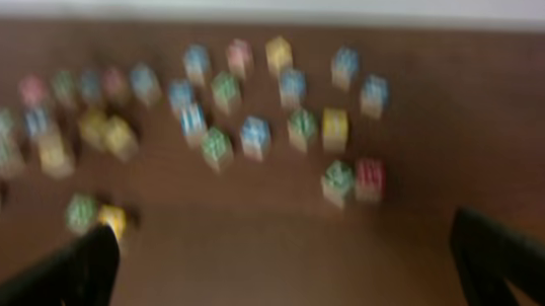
Q1. What's the fingertip-to-target distance if the target is the small wooden cube near (338, 177)? Use cm. Round it.
A1. 32

Q2. Which way is the yellow-faced cube near (110, 214) from the fingertips, left or right, and how far? Use cm. Round it. Use signs: + is right.
A2. -21

Q3. Distance from the jaw tips to the yellow-faced cube near (110, 214) along the approach axis? Use cm. Round it.
A3. 25

